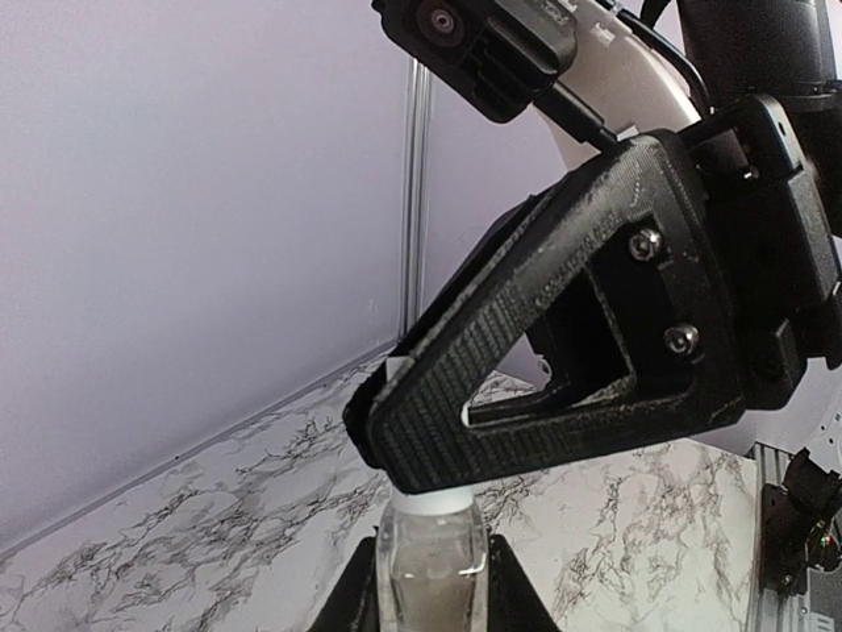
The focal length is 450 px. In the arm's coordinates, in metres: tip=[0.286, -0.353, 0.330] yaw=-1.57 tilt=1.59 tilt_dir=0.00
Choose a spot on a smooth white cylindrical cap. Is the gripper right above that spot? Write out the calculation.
Smooth white cylindrical cap: pixel (449, 500)
Where the gripper would land: (433, 555)
Offset right in the picture ≈ 0.001 m
Offset up in the picture ≈ -0.004 m
Picture right, in the arm's axes = (cos(yaw), sin(yaw)) = (cos(-1.57), sin(-1.57)) = (0.001, -1.000)
Picture up, in the arm's axes = (-sin(yaw), cos(yaw)) = (1.000, 0.001)
Move = offset right × picture right + offset up × picture up = 0.001 × (0.001, -1.000) + (-0.004) × (1.000, 0.001) = (-0.004, -0.001) m
Goal = tip + move = (0.286, -0.353) + (-0.004, -0.001) = (0.282, -0.354) m
Length of the move = √((-0.004)² + (-0.001)²) = 0.004 m
Lined up (within 0.02 m)? 0.004 < 0.02, so yes
